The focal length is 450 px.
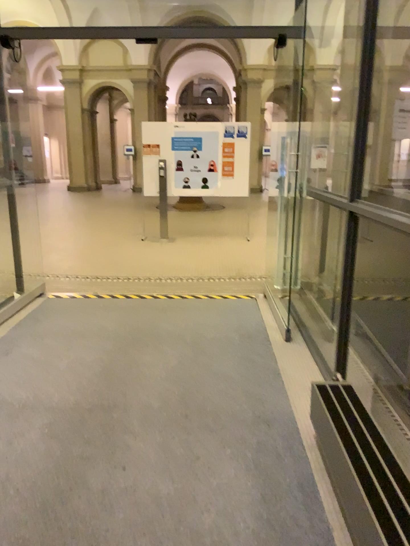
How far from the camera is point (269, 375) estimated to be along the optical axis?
9.69ft

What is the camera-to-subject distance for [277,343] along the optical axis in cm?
348

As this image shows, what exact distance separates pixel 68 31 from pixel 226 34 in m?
1.43

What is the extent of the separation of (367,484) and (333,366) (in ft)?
3.82

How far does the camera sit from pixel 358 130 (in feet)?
10.2

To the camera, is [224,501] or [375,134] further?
[375,134]

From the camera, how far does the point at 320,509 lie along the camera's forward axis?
181 cm

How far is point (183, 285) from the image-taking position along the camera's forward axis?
194 inches

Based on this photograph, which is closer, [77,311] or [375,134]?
[375,134]

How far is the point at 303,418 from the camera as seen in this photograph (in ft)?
8.15

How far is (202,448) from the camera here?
221 centimetres

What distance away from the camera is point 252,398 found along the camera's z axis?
2.67m

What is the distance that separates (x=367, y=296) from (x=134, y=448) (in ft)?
10.4

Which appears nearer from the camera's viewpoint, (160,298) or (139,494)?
(139,494)

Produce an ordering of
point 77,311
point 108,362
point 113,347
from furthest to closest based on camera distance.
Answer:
1. point 77,311
2. point 113,347
3. point 108,362

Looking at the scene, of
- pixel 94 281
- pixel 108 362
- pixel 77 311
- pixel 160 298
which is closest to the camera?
pixel 108 362

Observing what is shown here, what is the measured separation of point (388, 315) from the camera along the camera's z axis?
4016mm

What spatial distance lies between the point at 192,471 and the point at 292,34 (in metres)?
3.71

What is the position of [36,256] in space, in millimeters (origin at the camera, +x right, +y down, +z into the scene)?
(-1812, -119, 4883)

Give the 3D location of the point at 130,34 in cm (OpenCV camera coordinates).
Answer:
(-66, -210, 407)

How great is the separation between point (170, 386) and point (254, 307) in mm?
1737

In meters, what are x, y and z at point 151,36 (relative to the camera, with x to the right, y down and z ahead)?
(-0.47, -2.07, 4.05)

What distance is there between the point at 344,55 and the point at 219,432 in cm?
323
